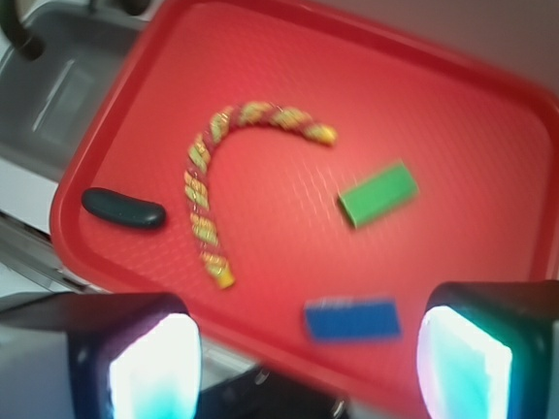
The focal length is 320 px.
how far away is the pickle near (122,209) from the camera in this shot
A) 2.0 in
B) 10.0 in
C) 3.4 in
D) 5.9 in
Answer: B) 10.0 in
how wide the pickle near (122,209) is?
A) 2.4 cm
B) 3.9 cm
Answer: A) 2.4 cm
